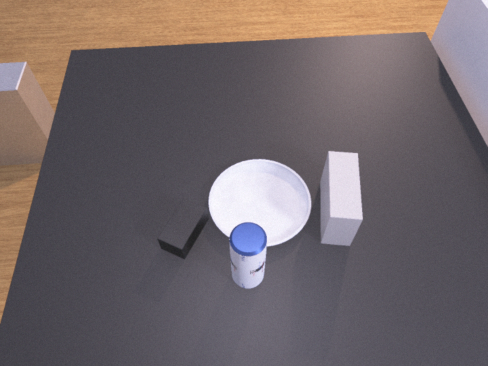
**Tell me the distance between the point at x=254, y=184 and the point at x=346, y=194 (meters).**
0.188 meters

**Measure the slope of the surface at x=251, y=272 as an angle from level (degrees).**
90°

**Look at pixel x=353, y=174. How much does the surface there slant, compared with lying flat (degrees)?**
0°

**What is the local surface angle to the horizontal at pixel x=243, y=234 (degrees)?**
0°

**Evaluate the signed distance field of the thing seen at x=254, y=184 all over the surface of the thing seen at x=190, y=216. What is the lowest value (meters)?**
0.005 meters

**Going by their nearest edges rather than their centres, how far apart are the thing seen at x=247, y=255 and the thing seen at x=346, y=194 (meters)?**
0.112 meters

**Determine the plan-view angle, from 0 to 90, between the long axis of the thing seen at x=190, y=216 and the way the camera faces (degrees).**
26°

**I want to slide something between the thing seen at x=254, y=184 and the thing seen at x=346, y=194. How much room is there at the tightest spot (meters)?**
0.019 meters

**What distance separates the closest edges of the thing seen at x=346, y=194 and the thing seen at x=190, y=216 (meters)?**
0.201 meters

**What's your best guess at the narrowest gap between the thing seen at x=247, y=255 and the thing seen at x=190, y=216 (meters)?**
0.081 meters

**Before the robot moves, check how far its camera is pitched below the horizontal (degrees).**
56°

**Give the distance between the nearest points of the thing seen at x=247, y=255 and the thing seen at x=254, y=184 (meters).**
0.018 meters

